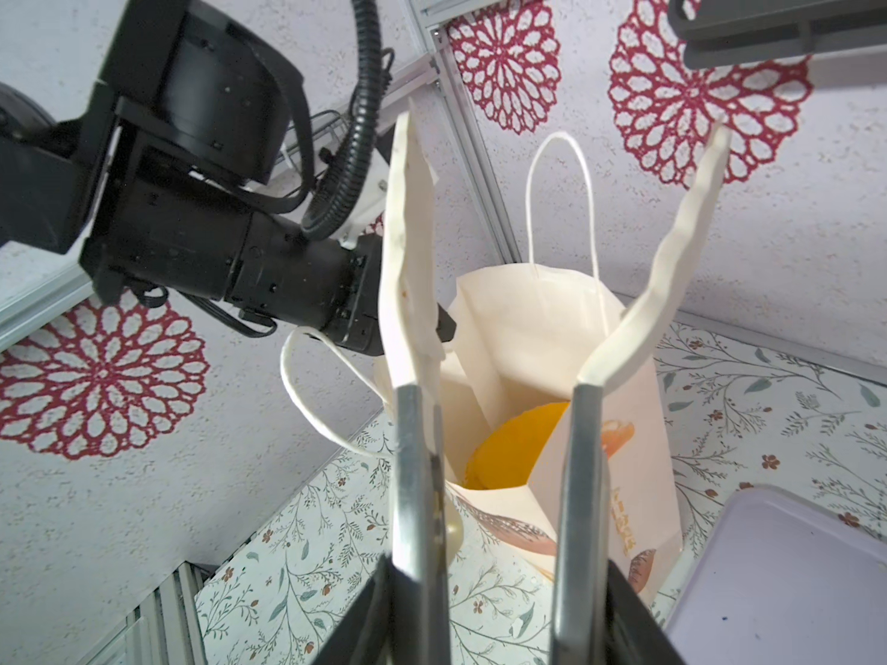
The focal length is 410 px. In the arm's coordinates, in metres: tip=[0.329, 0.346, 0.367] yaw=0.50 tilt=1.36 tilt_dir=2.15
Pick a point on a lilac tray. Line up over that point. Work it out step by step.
Lilac tray: at (818, 627)
Going straight down, the gripper lands at: (494, 582)
Offset right in the image ≈ 0.148 m
Offset up in the image ≈ 0.073 m, ignoring height (the point only appears below the landing spot because of the viewpoint)
Image right, in the arm's axes = (cos(yaw), sin(yaw)) = (cos(0.50), sin(0.50)) = (0.878, 0.479)
Image up, in the arm's axes = (-sin(yaw), cos(yaw)) = (-0.479, 0.878)
Move = offset right × image right + offset up × image up = 0.148 × (0.878, 0.479) + 0.073 × (-0.479, 0.878) = (0.095, 0.135) m
Goal = tip + move = (0.329, 0.346) + (0.095, 0.135) = (0.424, 0.481) m
Distance to move = √(0.095² + 0.135²) = 0.165 m
Lined up to begin with (within 0.02 m)? 0.165 ≥ 0.02, so no
